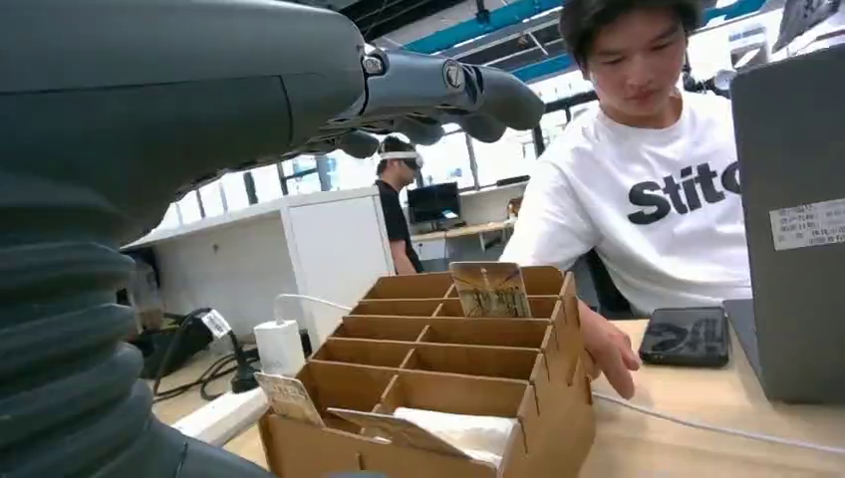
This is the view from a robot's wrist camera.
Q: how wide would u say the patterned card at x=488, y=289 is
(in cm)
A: 5.1 cm.
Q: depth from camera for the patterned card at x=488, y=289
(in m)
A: 0.303 m.
